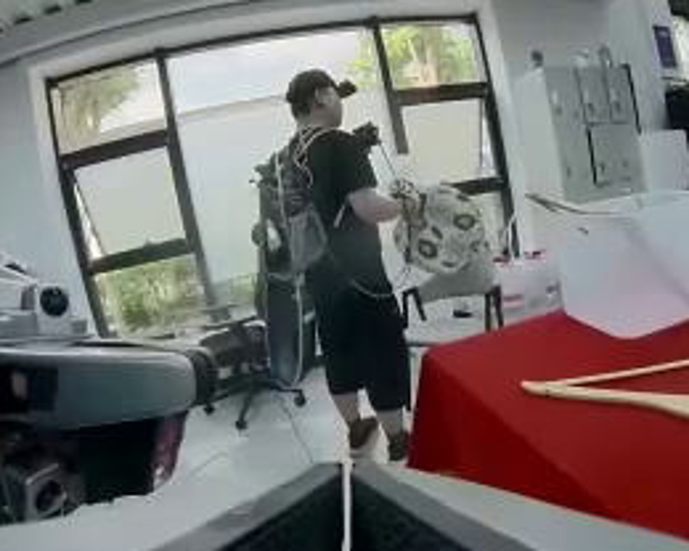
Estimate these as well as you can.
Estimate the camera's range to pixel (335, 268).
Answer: 1.539 metres
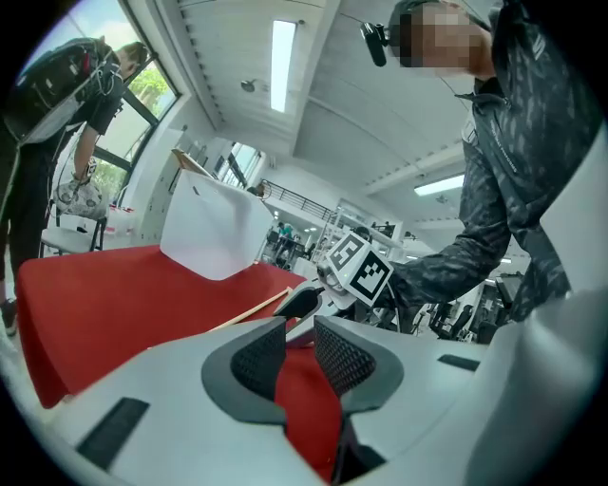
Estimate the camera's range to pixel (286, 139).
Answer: 2.667 metres
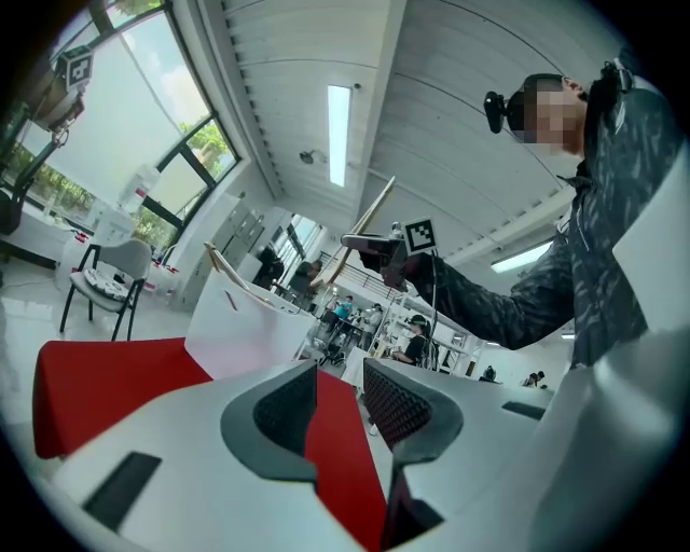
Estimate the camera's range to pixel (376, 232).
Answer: 3.287 metres
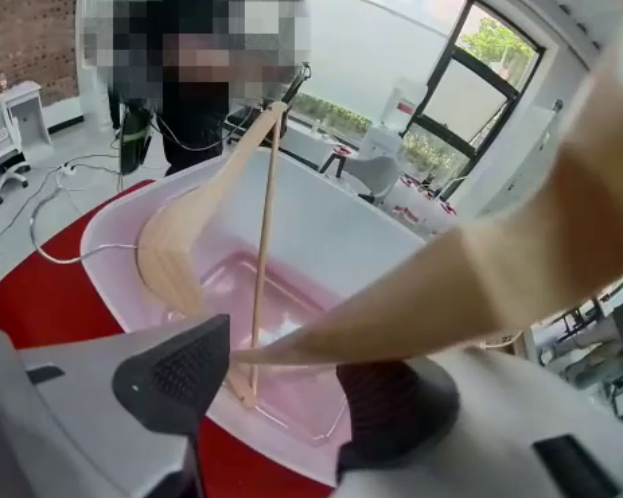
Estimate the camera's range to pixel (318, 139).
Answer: 2.285 metres
